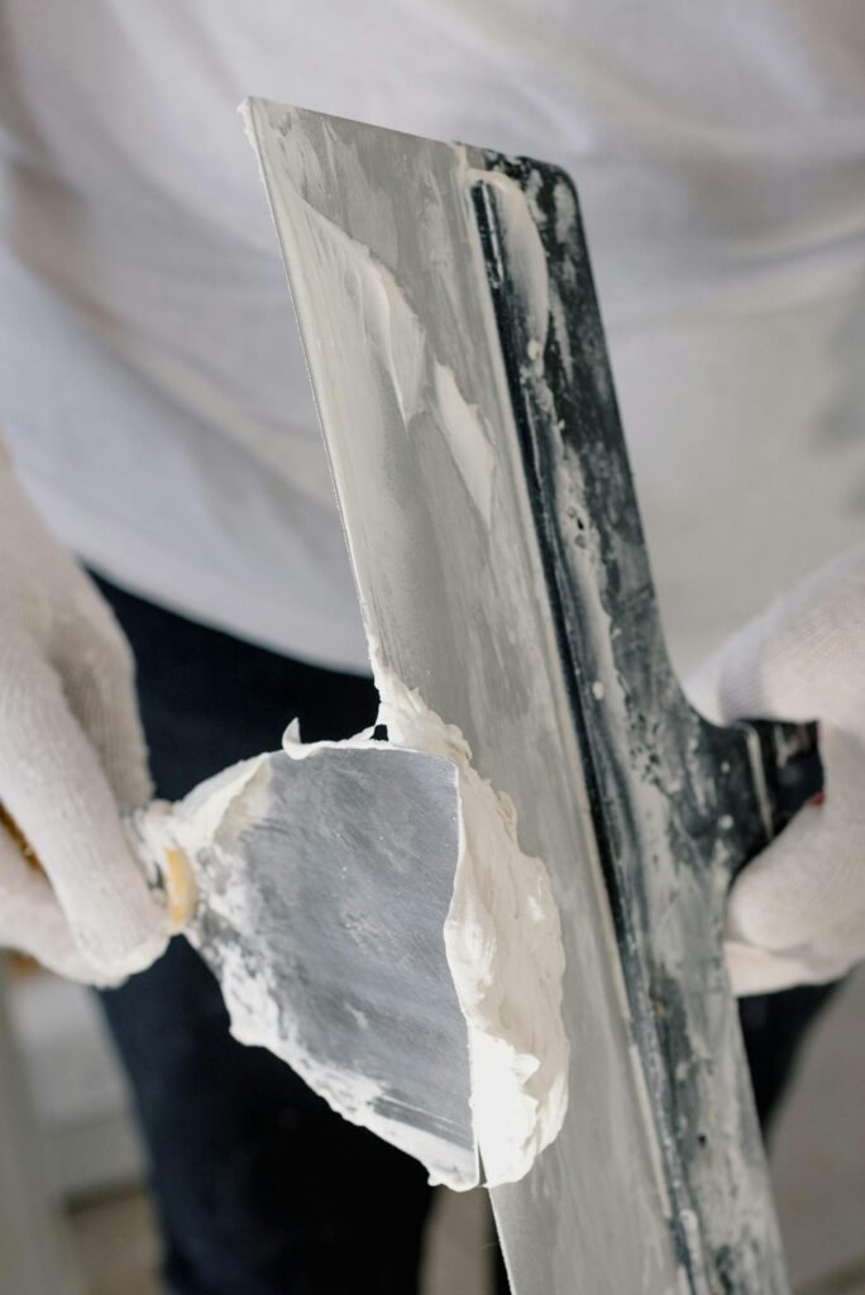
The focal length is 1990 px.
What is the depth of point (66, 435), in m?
0.537
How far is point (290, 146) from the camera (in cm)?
37.4
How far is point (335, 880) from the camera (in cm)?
42.2
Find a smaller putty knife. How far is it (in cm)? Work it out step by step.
Location: (337, 927)
Edges: (263, 756), (449, 1184)
Apparent size = √((449 − 263)² + (1184 − 756)²) = 467 px
True size ≈ 10.0 cm
Depth = focal length × true size / apparent size = 1990 × 10.0 / 467 = 42.6 cm
